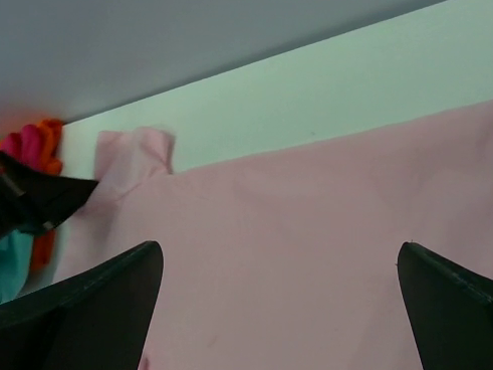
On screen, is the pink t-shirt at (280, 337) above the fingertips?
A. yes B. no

B. no

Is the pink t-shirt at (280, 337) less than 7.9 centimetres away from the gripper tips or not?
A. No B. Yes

A. No

